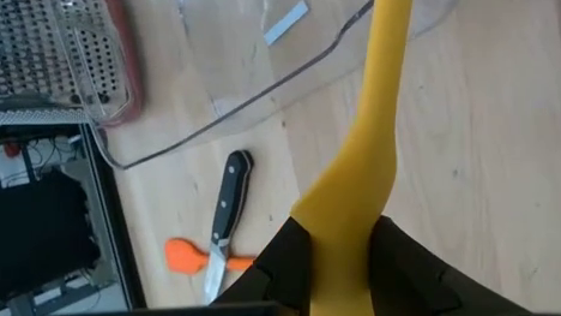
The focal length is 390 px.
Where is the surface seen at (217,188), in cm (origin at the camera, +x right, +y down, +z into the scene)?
(-6.2, 3.0, 38.8)

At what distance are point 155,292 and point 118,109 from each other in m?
0.26

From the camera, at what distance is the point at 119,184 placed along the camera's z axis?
0.53 m

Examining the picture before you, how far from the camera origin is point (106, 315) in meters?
0.04

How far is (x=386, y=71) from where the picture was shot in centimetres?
8.2

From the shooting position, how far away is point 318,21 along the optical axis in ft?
0.89

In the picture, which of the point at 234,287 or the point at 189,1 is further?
the point at 189,1

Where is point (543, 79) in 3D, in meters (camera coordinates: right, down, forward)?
(0.133, -0.040, 0.188)

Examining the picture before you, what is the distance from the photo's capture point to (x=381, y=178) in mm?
89

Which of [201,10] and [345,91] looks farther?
[201,10]

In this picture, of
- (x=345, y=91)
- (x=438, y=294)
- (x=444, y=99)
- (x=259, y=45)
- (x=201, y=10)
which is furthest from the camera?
(x=201, y=10)

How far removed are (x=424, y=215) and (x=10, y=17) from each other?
1.224 feet

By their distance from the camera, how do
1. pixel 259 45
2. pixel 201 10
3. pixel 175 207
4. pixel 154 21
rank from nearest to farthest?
pixel 259 45 → pixel 201 10 → pixel 154 21 → pixel 175 207

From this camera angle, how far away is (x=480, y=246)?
0.23m

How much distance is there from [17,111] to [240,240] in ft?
0.75

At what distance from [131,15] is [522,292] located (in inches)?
16.71

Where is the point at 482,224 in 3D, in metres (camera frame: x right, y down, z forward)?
(0.120, 0.039, 0.224)

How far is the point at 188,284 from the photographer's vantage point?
46.4 cm

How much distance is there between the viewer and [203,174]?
1.306ft

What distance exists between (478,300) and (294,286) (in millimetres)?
30

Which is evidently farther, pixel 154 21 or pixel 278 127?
pixel 154 21

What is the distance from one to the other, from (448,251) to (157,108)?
0.32 m

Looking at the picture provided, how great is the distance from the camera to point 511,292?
0.22 m
